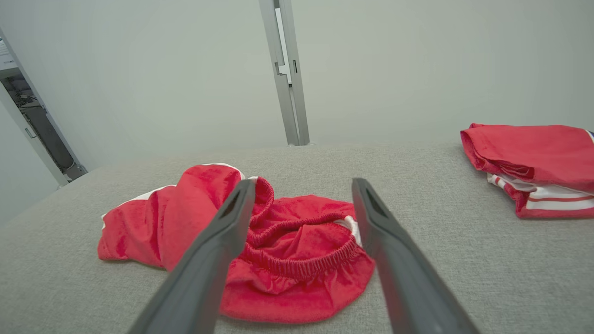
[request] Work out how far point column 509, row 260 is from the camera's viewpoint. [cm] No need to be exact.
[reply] 21 centimeters.
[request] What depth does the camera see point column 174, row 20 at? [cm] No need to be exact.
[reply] 70 centimeters.
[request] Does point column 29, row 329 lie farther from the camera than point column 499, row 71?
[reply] Nope.
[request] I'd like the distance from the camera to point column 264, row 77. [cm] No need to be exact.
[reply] 75 centimeters.
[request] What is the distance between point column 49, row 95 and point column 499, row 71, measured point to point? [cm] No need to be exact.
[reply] 155 centimeters.
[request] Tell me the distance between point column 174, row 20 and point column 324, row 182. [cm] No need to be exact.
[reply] 70 centimeters.
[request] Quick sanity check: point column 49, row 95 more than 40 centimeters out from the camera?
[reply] Yep.
